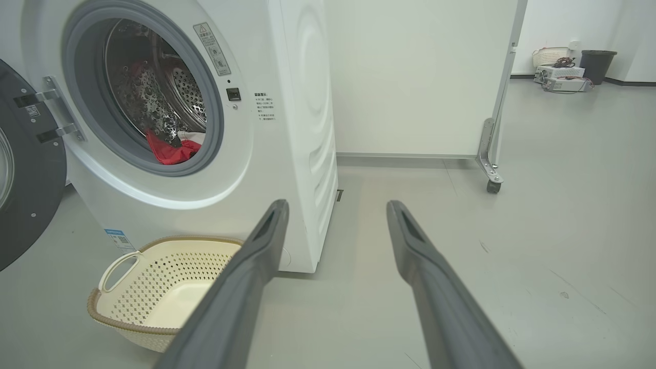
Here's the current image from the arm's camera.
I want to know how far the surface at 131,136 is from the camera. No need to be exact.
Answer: 61 cm
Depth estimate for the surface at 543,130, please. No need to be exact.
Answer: 147 cm
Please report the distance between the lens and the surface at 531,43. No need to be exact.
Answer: 265 cm
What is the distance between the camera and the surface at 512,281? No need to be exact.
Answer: 64 cm
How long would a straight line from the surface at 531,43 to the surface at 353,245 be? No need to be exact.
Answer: 344 cm
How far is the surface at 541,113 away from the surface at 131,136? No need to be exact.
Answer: 240 cm
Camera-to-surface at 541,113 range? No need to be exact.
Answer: 175 cm
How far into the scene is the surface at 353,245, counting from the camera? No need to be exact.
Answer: 80 cm
